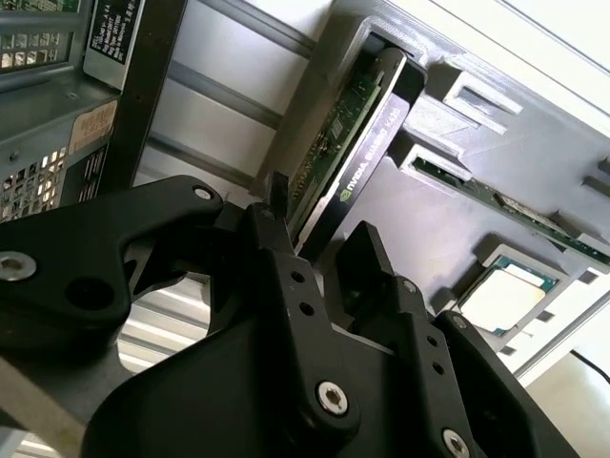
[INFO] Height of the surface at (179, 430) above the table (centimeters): 17.1
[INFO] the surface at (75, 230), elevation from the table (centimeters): 13.8
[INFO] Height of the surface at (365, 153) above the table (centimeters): 7.9
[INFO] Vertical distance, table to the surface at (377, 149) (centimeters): 7.9
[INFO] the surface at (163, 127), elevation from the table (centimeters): 0.0
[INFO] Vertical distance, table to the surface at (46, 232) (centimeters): 14.1
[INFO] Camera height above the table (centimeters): 20.3
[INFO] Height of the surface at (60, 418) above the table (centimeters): 16.8
